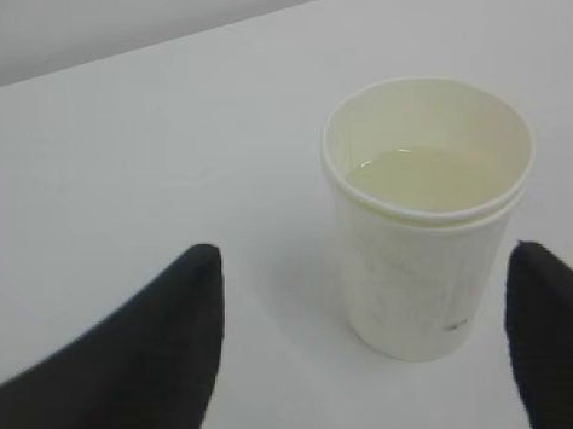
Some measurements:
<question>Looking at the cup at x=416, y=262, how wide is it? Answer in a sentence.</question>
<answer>The width of the cup at x=416, y=262 is 6.1 centimetres.</answer>
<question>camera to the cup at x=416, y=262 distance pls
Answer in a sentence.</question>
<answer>The z-distance from the camera to the cup at x=416, y=262 is 18.6 centimetres.</answer>
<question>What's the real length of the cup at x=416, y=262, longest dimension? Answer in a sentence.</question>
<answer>At full length, the cup at x=416, y=262 measures close to 10.7 centimetres.</answer>
